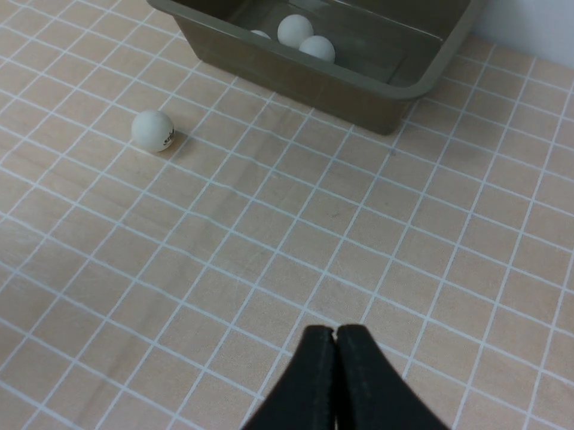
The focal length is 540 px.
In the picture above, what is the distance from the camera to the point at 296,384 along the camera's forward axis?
8.9 centimetres

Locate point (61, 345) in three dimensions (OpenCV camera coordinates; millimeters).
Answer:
(-182, 106, 449)

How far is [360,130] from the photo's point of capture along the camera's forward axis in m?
0.563

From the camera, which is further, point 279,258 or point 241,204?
point 241,204

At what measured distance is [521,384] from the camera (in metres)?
0.418

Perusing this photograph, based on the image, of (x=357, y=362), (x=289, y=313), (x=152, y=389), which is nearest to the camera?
(x=357, y=362)

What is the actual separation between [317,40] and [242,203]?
19.7 cm

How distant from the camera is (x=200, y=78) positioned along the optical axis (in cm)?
60.9

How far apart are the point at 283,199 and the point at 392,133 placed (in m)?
0.138

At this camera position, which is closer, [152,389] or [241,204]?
[152,389]

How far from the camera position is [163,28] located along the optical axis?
65.3cm

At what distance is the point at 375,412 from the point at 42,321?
442 millimetres

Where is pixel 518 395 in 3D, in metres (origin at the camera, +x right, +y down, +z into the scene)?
(0.181, 0.141, 0.414)

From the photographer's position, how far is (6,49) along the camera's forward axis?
2.095ft

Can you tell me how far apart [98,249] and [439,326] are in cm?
30.6

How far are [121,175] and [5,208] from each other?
107 mm

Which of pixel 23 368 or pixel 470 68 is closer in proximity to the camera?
pixel 23 368

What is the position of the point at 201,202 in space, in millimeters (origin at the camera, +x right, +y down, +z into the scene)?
(-81, -12, 520)

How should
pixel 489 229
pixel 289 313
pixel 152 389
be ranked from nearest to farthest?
pixel 152 389
pixel 289 313
pixel 489 229

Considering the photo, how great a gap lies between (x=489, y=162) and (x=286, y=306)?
25.4 cm

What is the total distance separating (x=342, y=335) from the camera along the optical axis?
0.109m

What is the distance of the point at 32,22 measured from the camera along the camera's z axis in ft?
2.173

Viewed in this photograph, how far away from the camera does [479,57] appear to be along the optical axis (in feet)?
2.019
